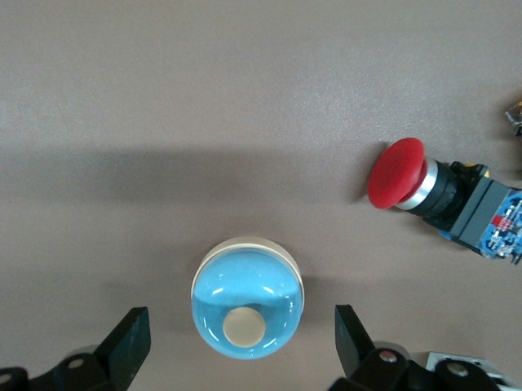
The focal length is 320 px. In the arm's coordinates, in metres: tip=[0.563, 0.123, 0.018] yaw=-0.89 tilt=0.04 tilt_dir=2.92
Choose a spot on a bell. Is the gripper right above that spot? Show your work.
Bell: pixel (247, 308)
Spot straight below the gripper: (242, 311)
Error right in the picture ~ 0.004 m
Error up in the picture ~ 0.010 m
Picture right, in the arm's axes = (cos(yaw), sin(yaw)) = (cos(-0.89), sin(-0.89)) = (0.629, -0.777)
Picture up, in the arm's axes = (-sin(yaw), cos(yaw)) = (0.777, 0.629)
Move = error right * picture right + error up * picture up = 0.004 * (0.629, -0.777) + 0.010 * (0.777, 0.629) = (0.010, 0.003) m
New position = tip + move = (0.563, 0.123) + (0.010, 0.003) = (0.573, 0.126) m
Distance to move = sqrt(0.010**2 + 0.003**2) = 0.010 m
Lined up (within 0.02 m)? 0.010 < 0.02, so yes
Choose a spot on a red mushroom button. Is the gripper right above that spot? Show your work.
Red mushroom button: pixel (409, 175)
Spot straight below the gripper: (242, 311)
Error right in the picture ~ 0.079 m
Error up in the picture ~ 0.071 m
Picture right, in the arm's axes = (cos(yaw), sin(yaw)) = (cos(-0.89), sin(-0.89)) = (0.629, -0.777)
Picture up, in the arm's axes = (-sin(yaw), cos(yaw)) = (0.777, 0.629)
Move = error right * picture right + error up * picture up = 0.079 * (0.629, -0.777) + 0.071 * (0.777, 0.629) = (0.105, -0.017) m
New position = tip + move = (0.563, 0.123) + (0.105, -0.017) = (0.668, 0.106) m
Distance to move = sqrt(0.105**2 + (-0.017)**2) = 0.106 m
Lined up (within 0.02 m)? 0.106 >= 0.02, so no
